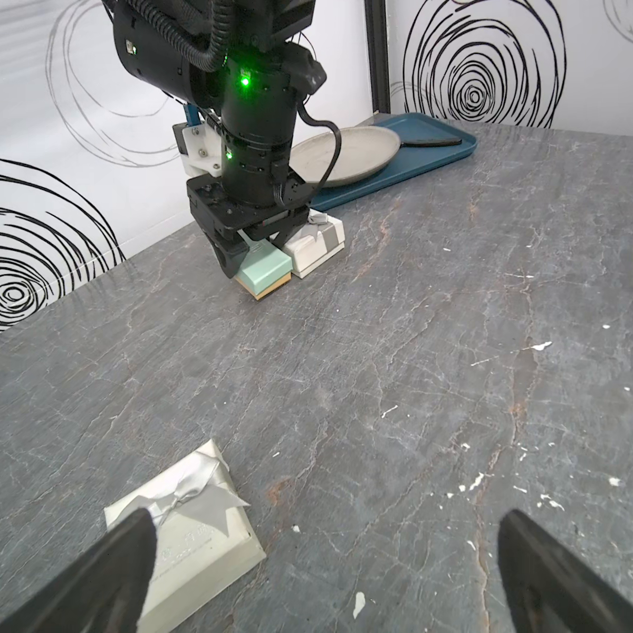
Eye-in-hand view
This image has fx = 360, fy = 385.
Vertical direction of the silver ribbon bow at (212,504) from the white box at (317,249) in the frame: down
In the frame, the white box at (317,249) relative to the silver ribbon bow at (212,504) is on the right.
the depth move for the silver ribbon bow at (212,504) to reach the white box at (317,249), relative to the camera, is farther
